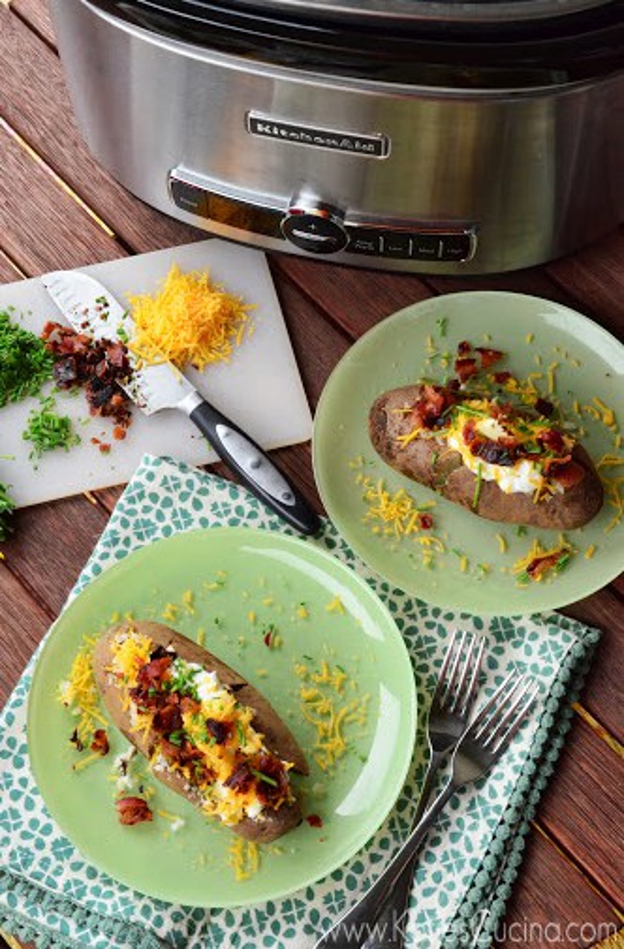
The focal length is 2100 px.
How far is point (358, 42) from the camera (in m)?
1.026
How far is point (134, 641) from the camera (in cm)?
117.4
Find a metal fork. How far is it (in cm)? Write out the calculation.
Location: (463, 773)
Edges: (339, 946), (529, 679)
Size in pixels = sqrt((529 - 339)^2 + (946 - 679)^2) = 328 px
Physical size: about 18.4 cm
Depth = focal length * physical size / size in pixels = 2100 * 18.4 / 328 = 117.8 cm
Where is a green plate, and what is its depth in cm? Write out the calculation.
Location: (239, 641)
Edges: (119, 878), (333, 559)
Size in pixels = sqrt((333 - 119)^2 + (878 - 559)^2) = 384 px
Physical size: about 21.9 cm
Depth = focal length * physical size / size in pixels = 2100 * 21.9 / 384 = 119.8 cm
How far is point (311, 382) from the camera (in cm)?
126.8
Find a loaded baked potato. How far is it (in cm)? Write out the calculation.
Location: (487, 455)
Edges: (371, 408), (602, 502)
Size in pixels = sqrt((602 - 371)^2 + (502 - 408)^2) = 249 px
Physical size: about 14.1 cm
Depth = focal length * physical size / size in pixels = 2100 * 14.1 / 249 = 118.9 cm
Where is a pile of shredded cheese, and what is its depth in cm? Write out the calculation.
Location: (188, 322)
Edges: (136, 326), (249, 318)
Size in pixels = sqrt((249 - 136)^2 + (326 - 318)^2) = 113 px
Physical size: about 6.8 cm
Depth = focal length * physical size / size in pixels = 2100 * 6.8 / 113 = 126.4 cm
